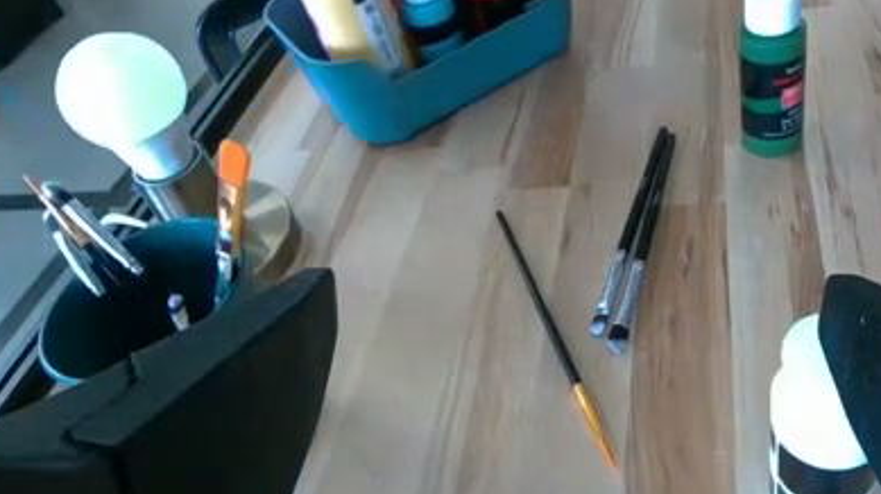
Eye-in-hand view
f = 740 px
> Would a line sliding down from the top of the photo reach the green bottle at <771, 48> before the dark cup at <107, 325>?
Yes
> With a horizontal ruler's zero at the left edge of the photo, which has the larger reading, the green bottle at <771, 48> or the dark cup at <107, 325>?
The green bottle
